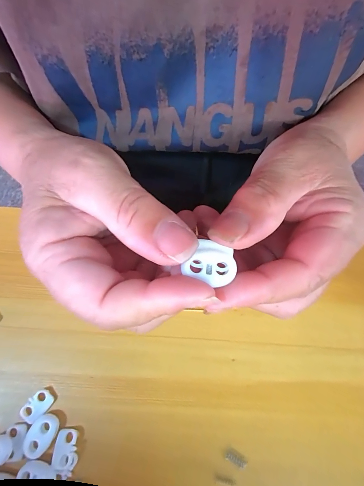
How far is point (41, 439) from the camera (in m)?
0.146
